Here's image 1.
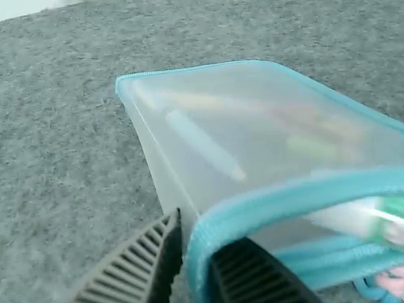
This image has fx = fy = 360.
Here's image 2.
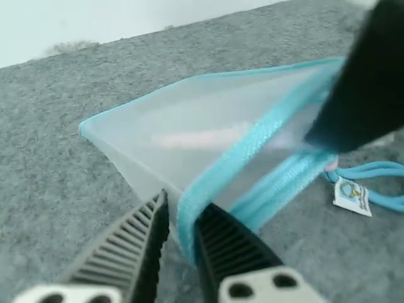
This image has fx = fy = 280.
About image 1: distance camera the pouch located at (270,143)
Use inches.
8.2 inches
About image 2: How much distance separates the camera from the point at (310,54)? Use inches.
14.5 inches
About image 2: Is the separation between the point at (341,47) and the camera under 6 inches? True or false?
false
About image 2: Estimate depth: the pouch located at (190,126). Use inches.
9.3 inches
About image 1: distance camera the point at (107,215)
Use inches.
8.4 inches
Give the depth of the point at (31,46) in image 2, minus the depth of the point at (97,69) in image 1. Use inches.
2.6 inches
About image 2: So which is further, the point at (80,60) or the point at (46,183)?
the point at (80,60)
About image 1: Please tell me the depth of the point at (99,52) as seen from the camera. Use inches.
13.2 inches
